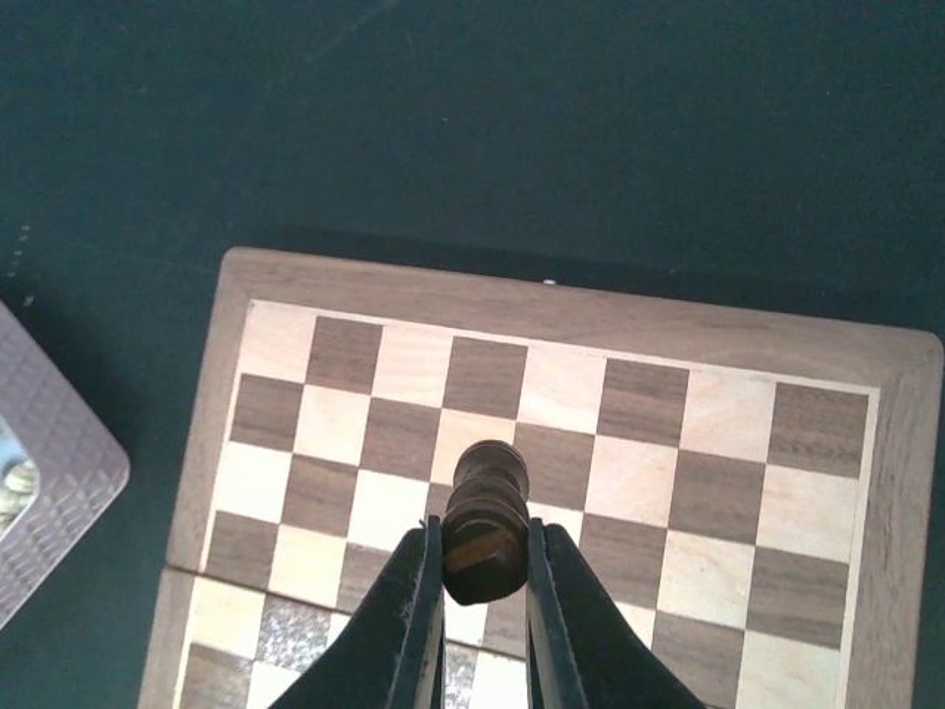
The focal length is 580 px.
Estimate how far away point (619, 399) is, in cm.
22.0
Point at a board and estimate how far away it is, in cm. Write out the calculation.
Position in the image: (724, 486)
Edges: (183, 476), (923, 550)
Size in pixels = sqrt((923 - 183)**2 + (550 - 476)**2) = 744 px
Actual size ~ 28.7 cm
Distance = focal length * actual size / size in pixels = 580 * 28.7 / 744 = 22.4 cm
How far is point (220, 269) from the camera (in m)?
0.26
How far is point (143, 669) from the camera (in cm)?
27.6
